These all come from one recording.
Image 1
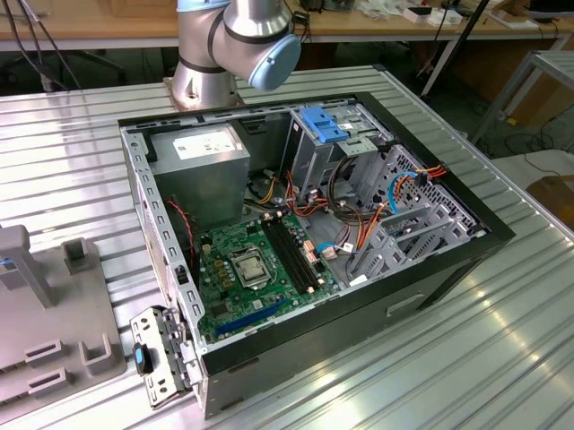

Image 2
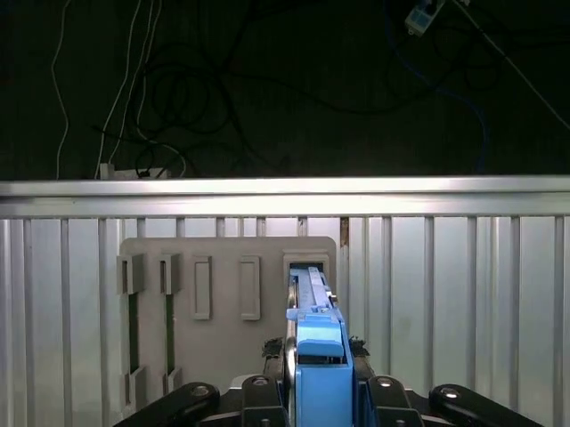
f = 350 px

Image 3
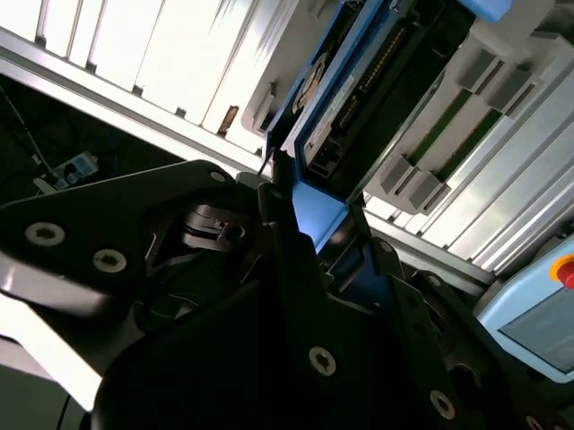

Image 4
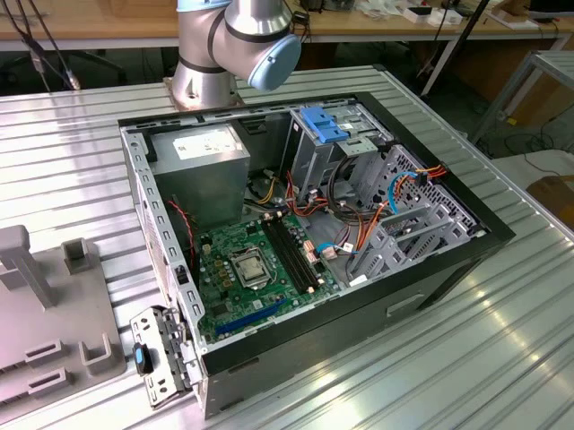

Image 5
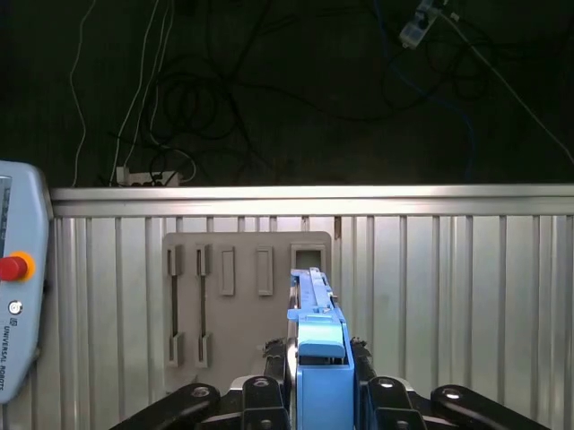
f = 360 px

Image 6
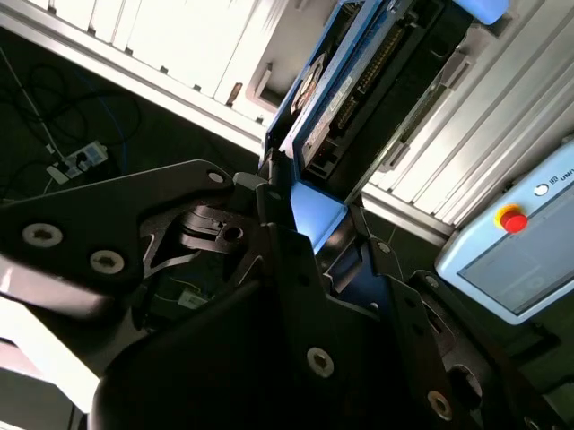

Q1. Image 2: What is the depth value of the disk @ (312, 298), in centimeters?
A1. 18.8

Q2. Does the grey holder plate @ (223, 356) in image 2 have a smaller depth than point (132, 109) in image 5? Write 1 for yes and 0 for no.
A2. 1

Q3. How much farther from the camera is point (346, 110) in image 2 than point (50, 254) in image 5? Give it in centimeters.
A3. 69.9

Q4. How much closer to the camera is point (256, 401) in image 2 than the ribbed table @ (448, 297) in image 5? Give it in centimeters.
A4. 33.2

